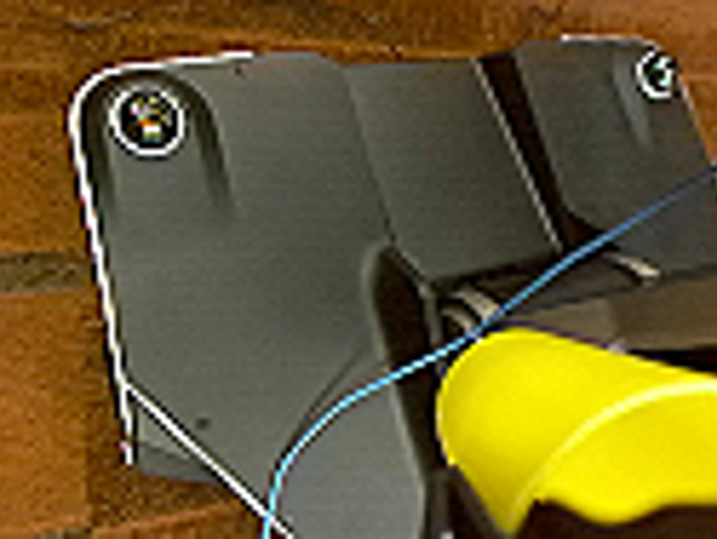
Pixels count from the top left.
Could you check if pixel (484, 398) is closer to the camera than 10 centimeters?
no
What's the spatial distance between the yellow bowl @ (651, 444) and pixel (123, 43)?
about 75.2 centimeters
Which one is closer to the lens, pixel (576, 209) or the yellow bowl @ (651, 444), in this image?
the yellow bowl @ (651, 444)
How far from the camera would you say pixel (123, 43) is?
about 69.3 centimeters
At what distance from the camera does pixel (358, 392) appear?
about 38.4 centimeters
